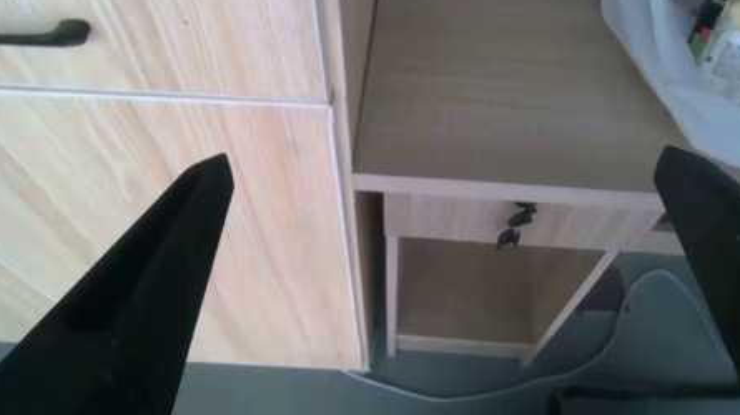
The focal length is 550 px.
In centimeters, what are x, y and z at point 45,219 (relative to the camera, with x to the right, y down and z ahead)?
(-35.7, 1.4, 61.7)

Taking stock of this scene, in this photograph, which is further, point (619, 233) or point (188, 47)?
point (619, 233)

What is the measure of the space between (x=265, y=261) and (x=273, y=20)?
14.53 inches

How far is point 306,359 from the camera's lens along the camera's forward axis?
1.01 metres

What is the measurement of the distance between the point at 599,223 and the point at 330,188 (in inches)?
11.34

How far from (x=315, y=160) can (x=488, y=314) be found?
69.6 centimetres

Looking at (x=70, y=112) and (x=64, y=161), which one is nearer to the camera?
(x=70, y=112)

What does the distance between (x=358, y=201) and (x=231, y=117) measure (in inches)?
7.06

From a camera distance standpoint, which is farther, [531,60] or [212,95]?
[531,60]

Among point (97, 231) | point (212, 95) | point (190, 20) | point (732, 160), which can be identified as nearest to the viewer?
point (190, 20)

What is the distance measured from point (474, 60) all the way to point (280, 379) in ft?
2.58

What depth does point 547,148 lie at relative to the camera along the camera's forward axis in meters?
0.53

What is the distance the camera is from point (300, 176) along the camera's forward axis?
0.51 metres

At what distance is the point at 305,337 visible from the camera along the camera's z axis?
2.970 ft

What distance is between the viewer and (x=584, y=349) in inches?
44.66

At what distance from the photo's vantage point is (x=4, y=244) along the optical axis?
27.01 inches

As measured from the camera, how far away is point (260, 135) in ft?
1.50

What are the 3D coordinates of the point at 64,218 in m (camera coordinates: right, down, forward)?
(-0.333, 0.012, 0.609)

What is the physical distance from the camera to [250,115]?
0.44 m

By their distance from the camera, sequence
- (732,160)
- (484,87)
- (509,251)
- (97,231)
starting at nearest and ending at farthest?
1. (732,160)
2. (484,87)
3. (97,231)
4. (509,251)

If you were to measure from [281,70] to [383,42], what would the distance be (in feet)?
0.81

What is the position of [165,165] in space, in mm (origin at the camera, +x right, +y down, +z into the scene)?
(-186, -38, 505)

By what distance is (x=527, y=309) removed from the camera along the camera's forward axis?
1.07 meters
